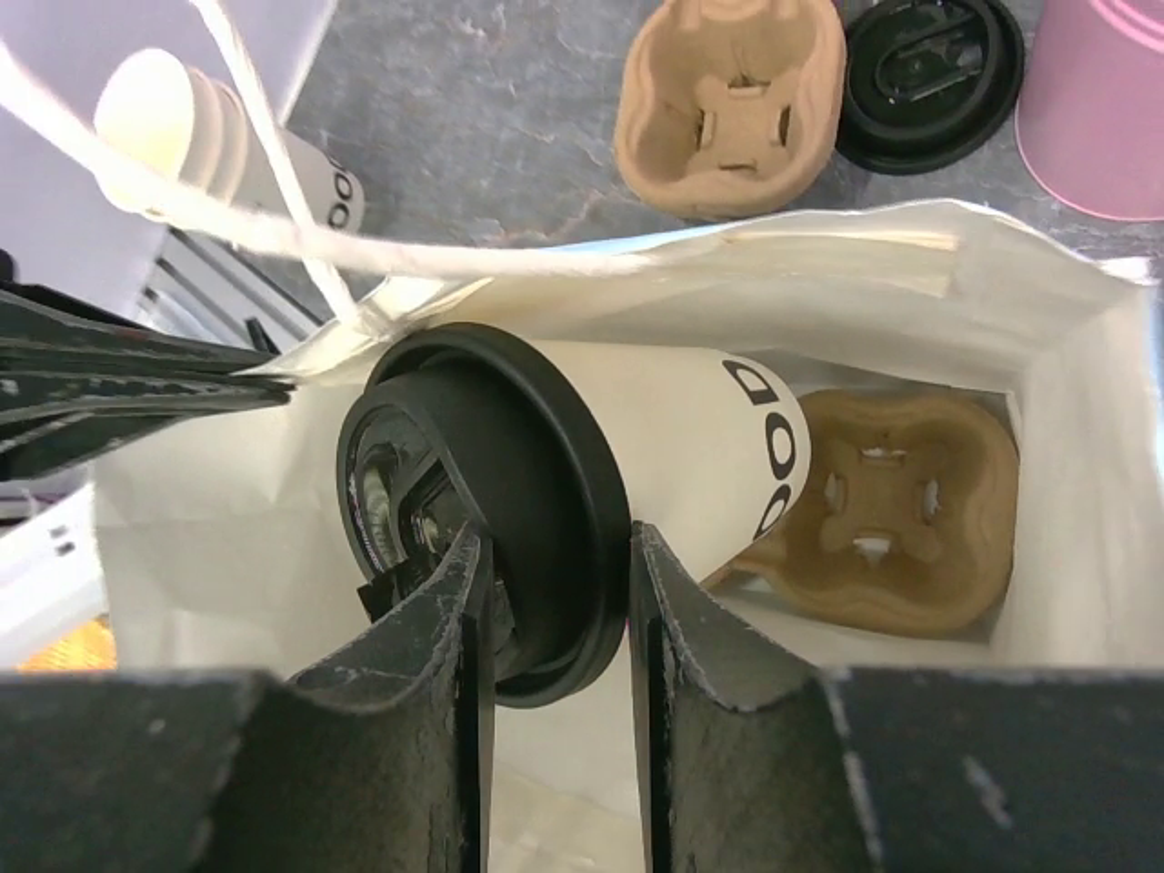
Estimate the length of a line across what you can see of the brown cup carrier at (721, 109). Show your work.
Real span ≈ 10.5 cm
Edges: (621, 109), (839, 109)
Apparent span = 839 - 621 = 218 px
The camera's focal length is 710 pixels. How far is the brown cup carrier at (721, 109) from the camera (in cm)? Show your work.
Depth = focal length · real span / apparent span = 710 · 10.5 / 218 = 34.2 cm
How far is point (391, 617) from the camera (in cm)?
9.4
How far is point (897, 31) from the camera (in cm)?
33.7
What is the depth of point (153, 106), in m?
0.386
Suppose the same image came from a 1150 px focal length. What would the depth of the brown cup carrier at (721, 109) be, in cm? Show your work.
Depth = focal length · real span / apparent span = 1150 · 10.5 / 218 = 55.4 cm
